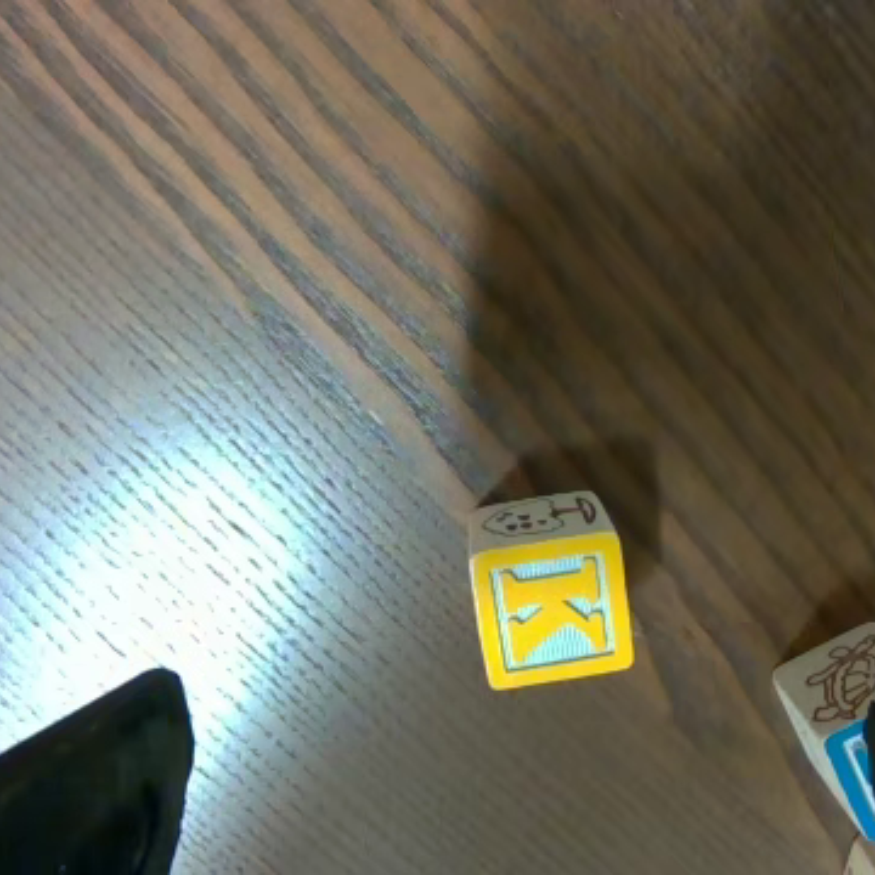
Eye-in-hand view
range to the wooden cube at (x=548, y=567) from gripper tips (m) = 0.06
